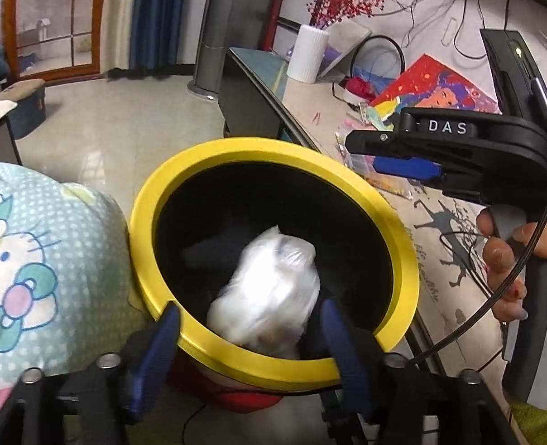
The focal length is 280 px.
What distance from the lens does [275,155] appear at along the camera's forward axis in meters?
0.329

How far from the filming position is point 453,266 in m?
0.410

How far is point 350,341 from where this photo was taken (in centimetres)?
8.7

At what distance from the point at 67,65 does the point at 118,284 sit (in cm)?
239.9

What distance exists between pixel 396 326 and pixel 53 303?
0.232 m

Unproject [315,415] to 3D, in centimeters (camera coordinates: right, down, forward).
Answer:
(11.8, 48.1, 57.6)

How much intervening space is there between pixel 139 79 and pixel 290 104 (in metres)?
1.542

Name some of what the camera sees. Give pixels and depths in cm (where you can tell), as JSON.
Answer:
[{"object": "bin", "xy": [272, 164], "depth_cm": 33.4}, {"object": "wrapper", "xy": [265, 295]}, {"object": "bed", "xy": [36, 240], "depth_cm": 10.6}]

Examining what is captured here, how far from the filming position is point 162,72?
5.633 ft

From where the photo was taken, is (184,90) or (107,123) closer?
(107,123)

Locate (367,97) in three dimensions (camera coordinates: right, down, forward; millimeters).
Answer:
(295, -388, 774)

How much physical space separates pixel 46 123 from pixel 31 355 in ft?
5.317

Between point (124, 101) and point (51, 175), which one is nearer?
point (51, 175)

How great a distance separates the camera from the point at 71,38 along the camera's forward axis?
134.8 cm

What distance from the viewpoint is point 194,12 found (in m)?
1.454

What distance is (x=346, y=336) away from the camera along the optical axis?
0.298 ft

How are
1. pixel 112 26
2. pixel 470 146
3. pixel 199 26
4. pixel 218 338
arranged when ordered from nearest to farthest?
pixel 470 146
pixel 218 338
pixel 112 26
pixel 199 26

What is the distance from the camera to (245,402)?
0.380 metres
